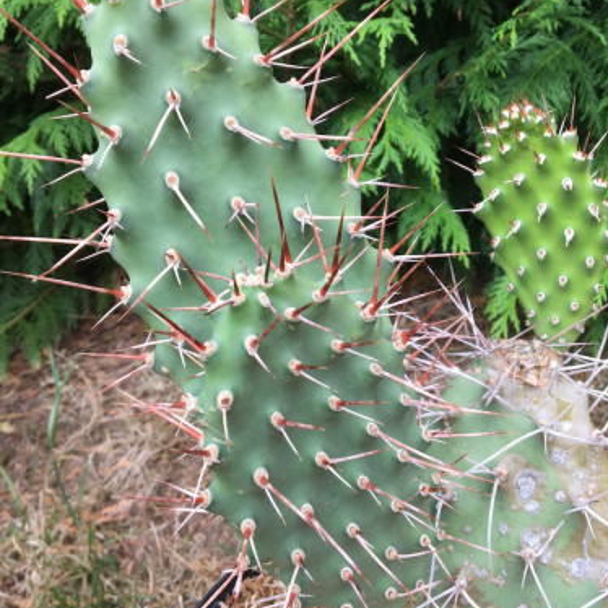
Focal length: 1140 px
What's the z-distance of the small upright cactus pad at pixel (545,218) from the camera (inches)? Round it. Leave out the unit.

14

